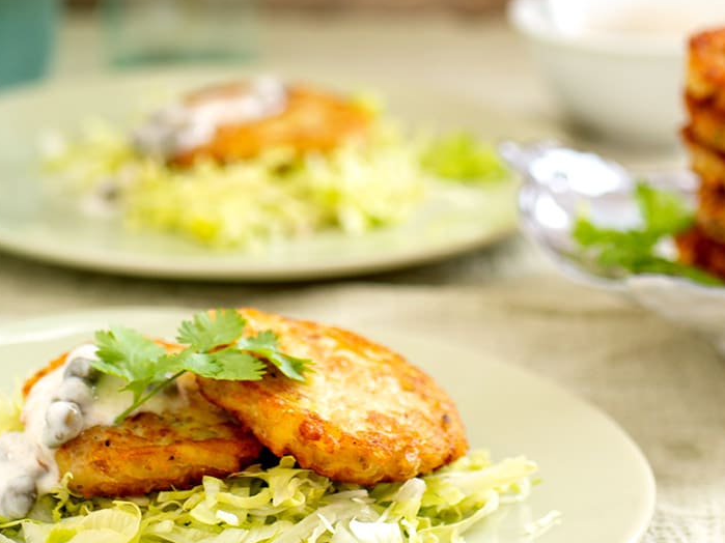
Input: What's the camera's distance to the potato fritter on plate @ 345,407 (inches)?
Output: around 33.1 in
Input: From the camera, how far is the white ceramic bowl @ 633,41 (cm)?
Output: around 117.1 cm
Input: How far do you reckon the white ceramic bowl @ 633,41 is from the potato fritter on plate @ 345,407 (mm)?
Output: around 357 mm
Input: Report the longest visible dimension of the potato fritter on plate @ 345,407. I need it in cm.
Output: around 7.3 cm
